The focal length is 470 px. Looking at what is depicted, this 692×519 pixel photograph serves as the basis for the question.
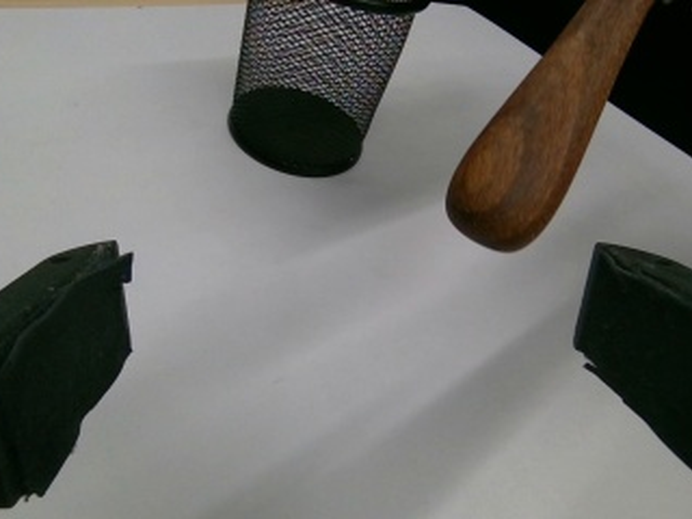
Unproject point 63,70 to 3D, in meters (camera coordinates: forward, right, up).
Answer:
(0.259, -0.163, 0.109)

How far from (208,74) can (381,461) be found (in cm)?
25.7

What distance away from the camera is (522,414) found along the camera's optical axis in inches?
7.99

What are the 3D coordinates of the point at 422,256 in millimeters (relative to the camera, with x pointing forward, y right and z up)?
(249, 40, 2)

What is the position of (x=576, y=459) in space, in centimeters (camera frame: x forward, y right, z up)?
(19.6, 9.4, -8.2)

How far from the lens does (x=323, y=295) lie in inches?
8.29

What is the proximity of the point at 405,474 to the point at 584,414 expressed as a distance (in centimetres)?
9.6

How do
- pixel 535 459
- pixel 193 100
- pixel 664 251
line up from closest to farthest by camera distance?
pixel 535 459
pixel 193 100
pixel 664 251

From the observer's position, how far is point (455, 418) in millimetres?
190

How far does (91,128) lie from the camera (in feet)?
0.768

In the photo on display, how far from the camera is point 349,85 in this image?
0.227 m

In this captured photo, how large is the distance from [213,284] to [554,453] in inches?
6.18

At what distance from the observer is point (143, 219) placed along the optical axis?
20.6cm

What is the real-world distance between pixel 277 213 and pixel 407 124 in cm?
14.7

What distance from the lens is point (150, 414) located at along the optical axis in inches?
6.02

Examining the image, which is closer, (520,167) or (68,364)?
(68,364)

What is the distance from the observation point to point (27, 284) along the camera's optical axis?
0.069m

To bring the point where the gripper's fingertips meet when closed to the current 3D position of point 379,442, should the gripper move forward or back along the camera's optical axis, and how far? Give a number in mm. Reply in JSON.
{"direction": "forward", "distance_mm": 60}

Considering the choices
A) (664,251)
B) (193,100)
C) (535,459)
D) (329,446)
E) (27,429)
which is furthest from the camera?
(664,251)

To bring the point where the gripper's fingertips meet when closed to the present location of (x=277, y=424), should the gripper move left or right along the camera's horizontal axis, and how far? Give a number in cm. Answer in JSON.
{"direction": "left", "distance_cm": 2.9}

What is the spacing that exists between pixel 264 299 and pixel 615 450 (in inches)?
6.43

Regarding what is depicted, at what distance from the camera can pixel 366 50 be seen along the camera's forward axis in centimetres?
21.4

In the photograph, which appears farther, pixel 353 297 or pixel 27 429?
pixel 353 297

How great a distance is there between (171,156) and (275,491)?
0.171 m

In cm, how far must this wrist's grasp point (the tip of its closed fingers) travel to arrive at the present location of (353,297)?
10.3

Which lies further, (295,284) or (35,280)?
(295,284)

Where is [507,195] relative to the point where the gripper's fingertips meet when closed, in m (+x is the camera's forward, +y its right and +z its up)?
(0.016, 0.039, 0.024)
